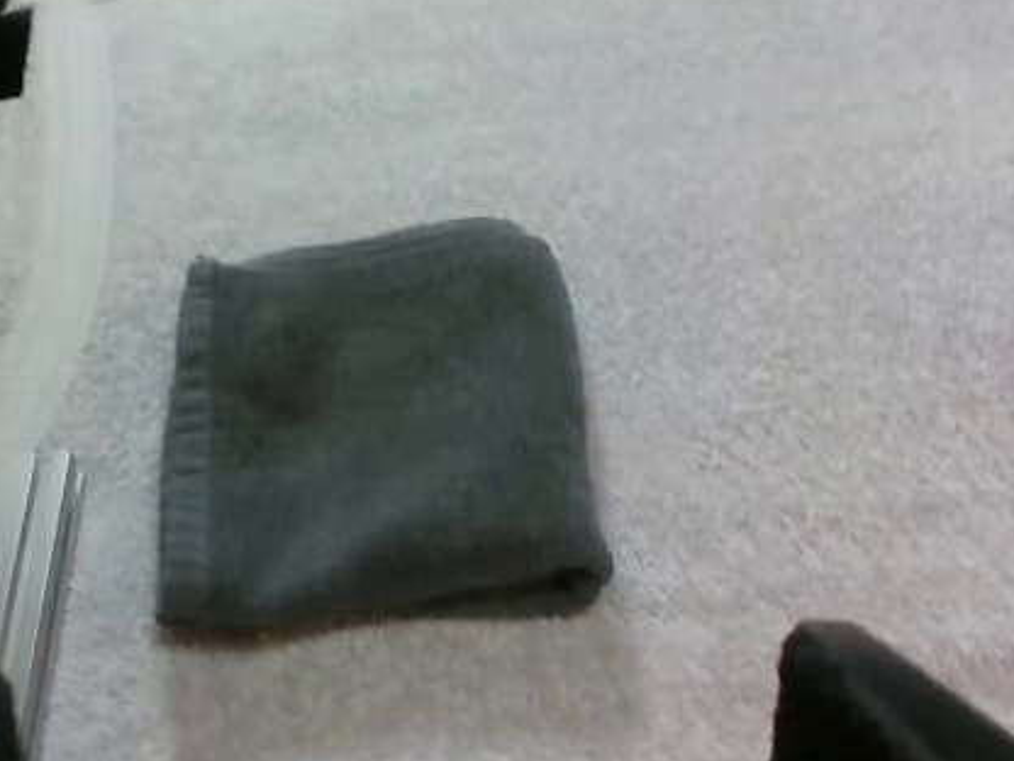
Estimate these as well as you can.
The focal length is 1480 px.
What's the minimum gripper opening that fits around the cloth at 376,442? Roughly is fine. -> 13 centimeters.
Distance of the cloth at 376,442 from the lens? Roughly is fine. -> 48 centimeters.
